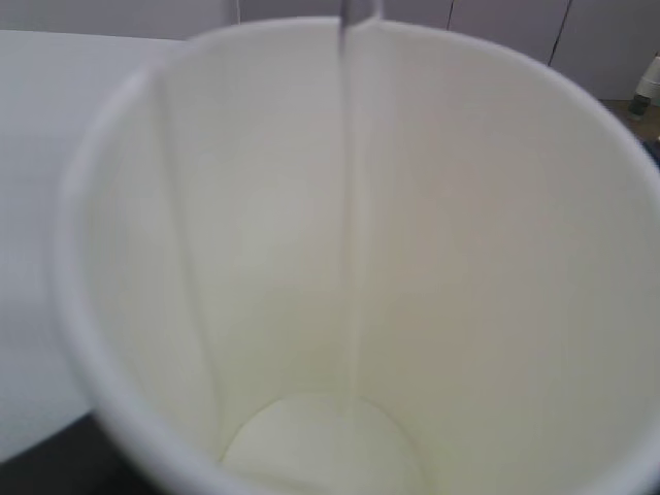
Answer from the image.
Of the two, the spot at (x=528, y=28) and the spot at (x=44, y=39), which is closest to the camera? the spot at (x=44, y=39)
For this image, determine the depth of the spot at (x=575, y=31). Round it. 64 in
I want to know how far the spot at (x=57, y=404) is from the camera. Round it. 8 in
Which has the larger distance to the camera, the spot at (x=576, y=46) or the spot at (x=5, y=97)? the spot at (x=576, y=46)
So how far away from us is the spot at (x=25, y=342) in this picture? Round it. 9 in
What's the distance between the spot at (x=576, y=46) and the spot at (x=25, y=342)? Round it. 72 in
